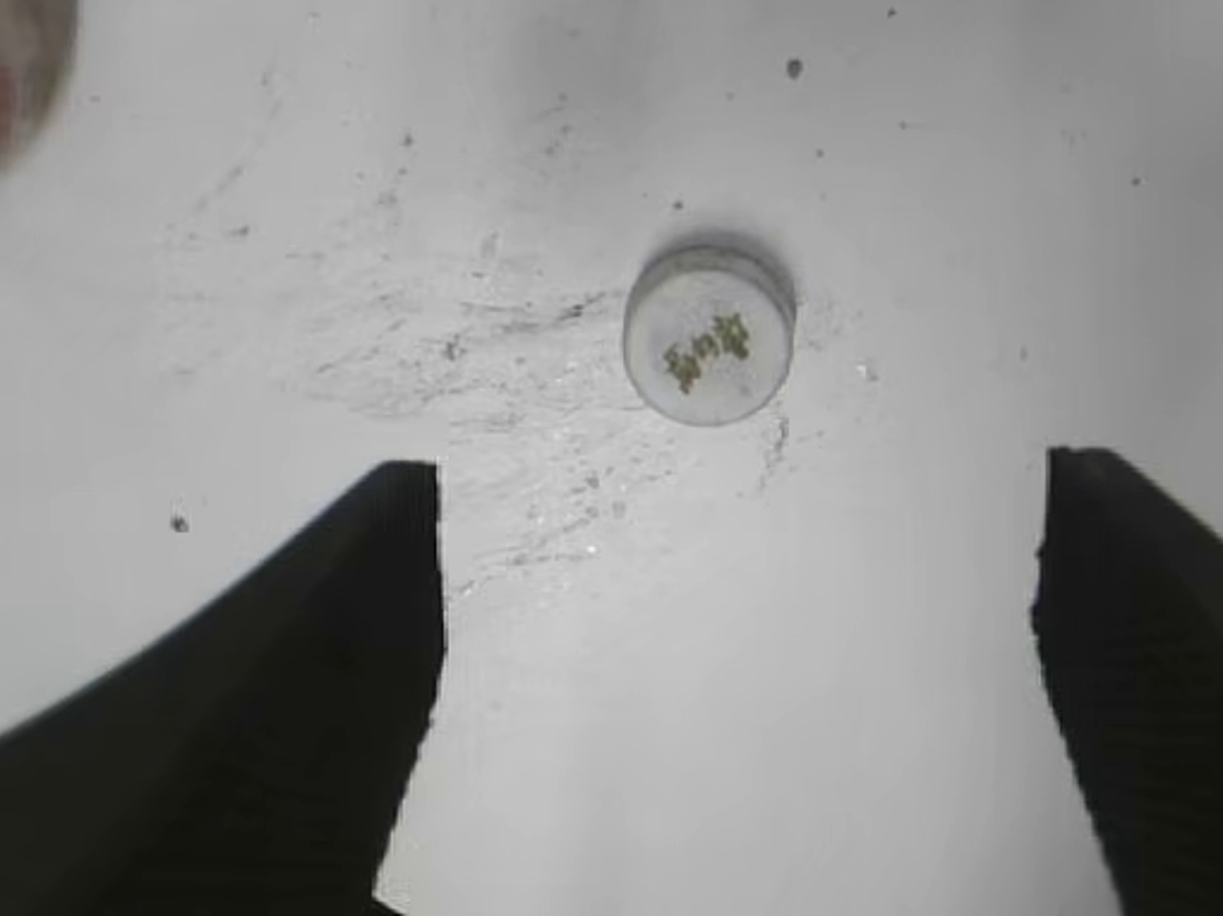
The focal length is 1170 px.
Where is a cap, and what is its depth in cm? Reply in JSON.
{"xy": [706, 332], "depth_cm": 19.7}
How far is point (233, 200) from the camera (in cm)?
20.0
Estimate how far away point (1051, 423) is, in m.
0.214
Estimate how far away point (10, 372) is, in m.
0.209
